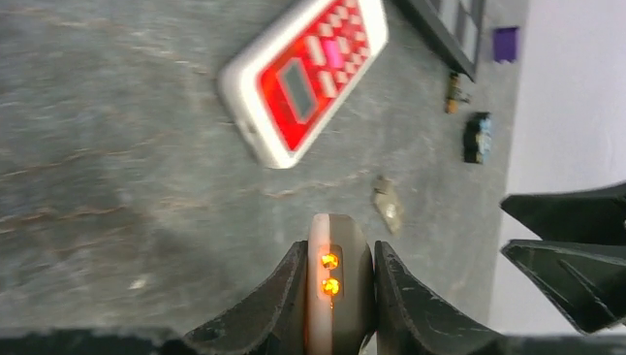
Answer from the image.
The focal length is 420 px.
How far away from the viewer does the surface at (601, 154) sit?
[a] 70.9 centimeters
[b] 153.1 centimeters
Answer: [a]
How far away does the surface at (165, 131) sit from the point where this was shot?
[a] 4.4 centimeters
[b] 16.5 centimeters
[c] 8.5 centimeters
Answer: [b]
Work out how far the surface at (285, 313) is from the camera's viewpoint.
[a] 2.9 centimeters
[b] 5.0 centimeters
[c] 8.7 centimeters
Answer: [c]
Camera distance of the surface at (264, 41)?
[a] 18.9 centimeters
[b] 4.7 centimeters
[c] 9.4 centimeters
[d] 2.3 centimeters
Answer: [a]
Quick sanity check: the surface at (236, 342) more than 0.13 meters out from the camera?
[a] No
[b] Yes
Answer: [a]
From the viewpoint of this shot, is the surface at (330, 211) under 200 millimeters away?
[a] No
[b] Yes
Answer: [a]
